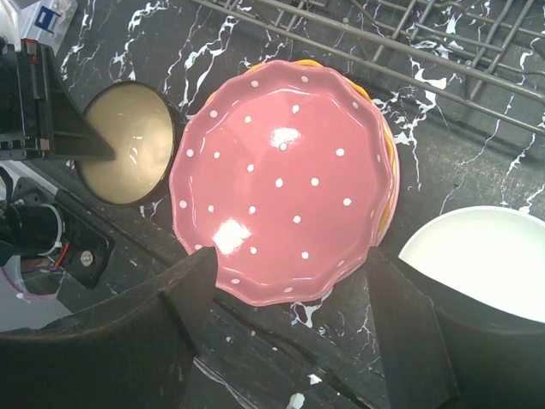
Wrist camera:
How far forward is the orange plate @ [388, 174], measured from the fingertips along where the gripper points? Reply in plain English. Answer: The orange plate @ [388, 174] is 102 mm ahead.
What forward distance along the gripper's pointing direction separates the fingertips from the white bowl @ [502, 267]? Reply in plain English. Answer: 36 mm.
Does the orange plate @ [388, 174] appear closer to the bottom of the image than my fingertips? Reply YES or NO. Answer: NO.
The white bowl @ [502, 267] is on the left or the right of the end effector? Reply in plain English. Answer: That's right.
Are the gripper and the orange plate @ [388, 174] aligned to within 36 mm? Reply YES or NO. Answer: NO
